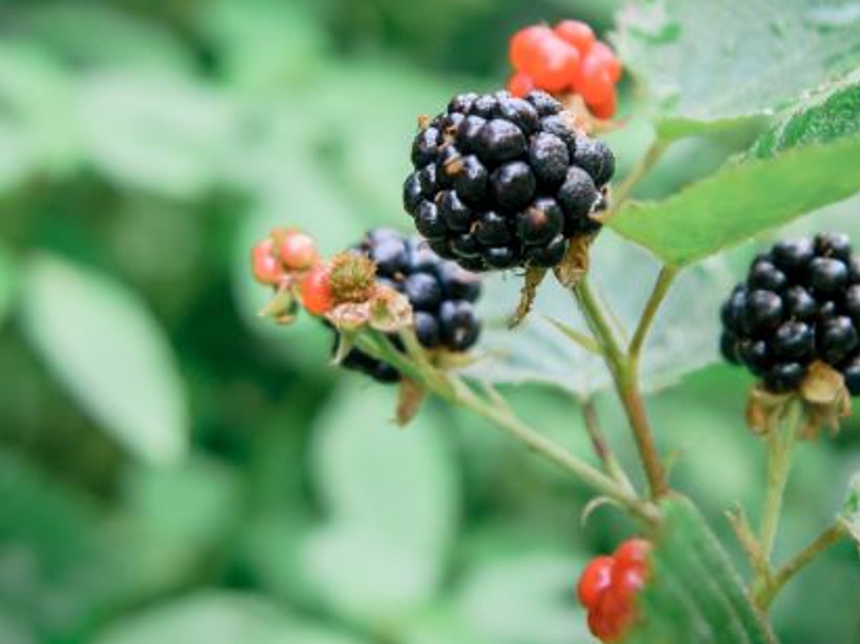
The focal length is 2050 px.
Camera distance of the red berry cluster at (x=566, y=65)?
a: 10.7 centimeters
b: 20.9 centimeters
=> b
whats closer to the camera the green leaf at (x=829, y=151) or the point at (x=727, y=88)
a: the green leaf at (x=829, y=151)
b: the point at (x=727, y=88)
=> a
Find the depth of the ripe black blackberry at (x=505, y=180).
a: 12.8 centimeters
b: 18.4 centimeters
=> b
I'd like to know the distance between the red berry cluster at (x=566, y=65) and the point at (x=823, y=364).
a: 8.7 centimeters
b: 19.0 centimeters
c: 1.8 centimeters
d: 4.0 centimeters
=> d
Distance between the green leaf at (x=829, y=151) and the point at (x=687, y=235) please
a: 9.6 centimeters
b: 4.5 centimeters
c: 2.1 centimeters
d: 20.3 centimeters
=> c
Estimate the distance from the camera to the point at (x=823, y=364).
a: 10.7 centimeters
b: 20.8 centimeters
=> b
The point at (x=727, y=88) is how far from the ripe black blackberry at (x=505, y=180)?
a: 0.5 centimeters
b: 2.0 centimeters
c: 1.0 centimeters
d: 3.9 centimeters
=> d
